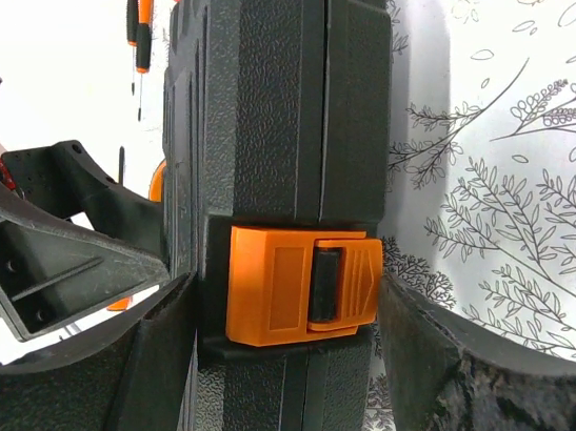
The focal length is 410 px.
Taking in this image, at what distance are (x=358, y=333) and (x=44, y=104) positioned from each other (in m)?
0.745

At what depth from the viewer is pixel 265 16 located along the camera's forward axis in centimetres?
12.6

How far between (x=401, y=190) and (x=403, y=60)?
0.197ft

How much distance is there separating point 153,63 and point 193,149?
1.008ft

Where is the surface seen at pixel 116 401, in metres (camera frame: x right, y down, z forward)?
(-0.032, 0.035, 0.076)

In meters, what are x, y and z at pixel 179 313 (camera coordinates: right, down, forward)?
(-0.031, 0.028, 0.117)

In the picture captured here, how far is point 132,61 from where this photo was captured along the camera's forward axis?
0.457 meters

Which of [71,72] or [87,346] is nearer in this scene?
[87,346]

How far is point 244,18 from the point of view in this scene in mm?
124

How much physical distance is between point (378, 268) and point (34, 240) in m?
0.179

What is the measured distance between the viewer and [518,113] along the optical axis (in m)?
0.153

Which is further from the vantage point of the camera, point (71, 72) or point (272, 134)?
point (71, 72)

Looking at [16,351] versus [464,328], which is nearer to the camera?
[464,328]

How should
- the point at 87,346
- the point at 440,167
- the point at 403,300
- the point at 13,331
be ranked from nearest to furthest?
1. the point at 87,346
2. the point at 403,300
3. the point at 440,167
4. the point at 13,331

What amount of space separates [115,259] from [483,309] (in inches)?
6.96

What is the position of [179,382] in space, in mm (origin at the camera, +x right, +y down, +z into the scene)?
(-31, 48, 116)

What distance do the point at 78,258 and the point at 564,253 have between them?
8.62 inches

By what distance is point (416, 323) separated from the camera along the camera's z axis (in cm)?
9.8

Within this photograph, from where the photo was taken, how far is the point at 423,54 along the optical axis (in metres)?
0.183

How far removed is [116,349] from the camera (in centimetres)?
7.8

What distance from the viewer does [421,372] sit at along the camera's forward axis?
94mm

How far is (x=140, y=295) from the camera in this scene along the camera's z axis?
1.424 ft

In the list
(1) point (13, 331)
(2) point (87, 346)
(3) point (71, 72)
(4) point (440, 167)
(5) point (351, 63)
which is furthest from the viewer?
(3) point (71, 72)
